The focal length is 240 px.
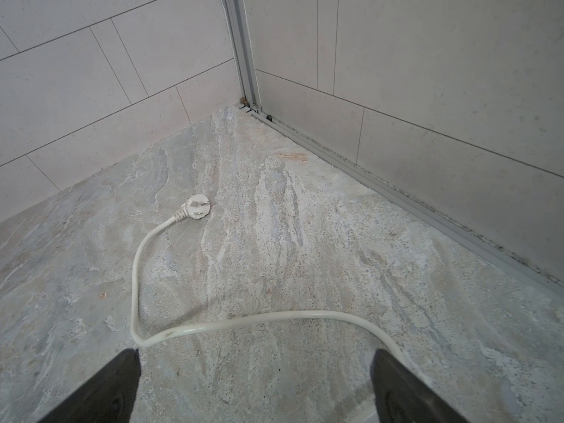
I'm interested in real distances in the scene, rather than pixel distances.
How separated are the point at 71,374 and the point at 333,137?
1.520 ft

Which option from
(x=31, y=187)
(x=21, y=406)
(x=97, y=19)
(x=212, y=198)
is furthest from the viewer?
(x=31, y=187)

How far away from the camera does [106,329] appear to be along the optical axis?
0.737 feet

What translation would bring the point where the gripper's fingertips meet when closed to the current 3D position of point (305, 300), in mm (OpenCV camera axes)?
(35, 24, 138)

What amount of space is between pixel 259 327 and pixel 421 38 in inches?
12.21

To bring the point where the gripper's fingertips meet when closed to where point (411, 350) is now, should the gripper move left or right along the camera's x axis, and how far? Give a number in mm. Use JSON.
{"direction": "right", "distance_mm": 113}

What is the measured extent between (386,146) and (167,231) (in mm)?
323

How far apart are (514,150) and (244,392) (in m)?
0.310

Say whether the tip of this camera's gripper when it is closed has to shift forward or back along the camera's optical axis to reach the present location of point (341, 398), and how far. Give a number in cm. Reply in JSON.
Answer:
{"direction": "forward", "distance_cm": 8.6}

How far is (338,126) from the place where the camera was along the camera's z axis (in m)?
0.418

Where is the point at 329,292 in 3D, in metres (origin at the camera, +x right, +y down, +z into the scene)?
(0.043, 0.073, 0.232)

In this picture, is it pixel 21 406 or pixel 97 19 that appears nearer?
pixel 21 406

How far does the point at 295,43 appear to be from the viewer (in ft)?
1.354

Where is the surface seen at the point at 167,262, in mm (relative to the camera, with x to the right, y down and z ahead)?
(-143, 59, 275)

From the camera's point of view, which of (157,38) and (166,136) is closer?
(157,38)

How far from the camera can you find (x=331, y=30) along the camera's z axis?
13.78 inches

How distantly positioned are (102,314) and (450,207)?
0.428 m

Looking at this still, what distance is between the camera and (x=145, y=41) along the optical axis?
0.427 m

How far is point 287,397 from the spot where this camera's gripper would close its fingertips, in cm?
11.9

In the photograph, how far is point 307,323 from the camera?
8.41 inches

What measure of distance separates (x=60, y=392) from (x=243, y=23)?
600 mm

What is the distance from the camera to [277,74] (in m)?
0.489

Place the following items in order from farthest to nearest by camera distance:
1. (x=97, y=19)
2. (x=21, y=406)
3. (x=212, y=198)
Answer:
(x=97, y=19) > (x=212, y=198) > (x=21, y=406)

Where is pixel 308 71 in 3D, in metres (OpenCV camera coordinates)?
(0.040, -0.214, 0.417)

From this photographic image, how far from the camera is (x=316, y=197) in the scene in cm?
31.7

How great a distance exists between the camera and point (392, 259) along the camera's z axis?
0.248m

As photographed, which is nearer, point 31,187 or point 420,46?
point 420,46
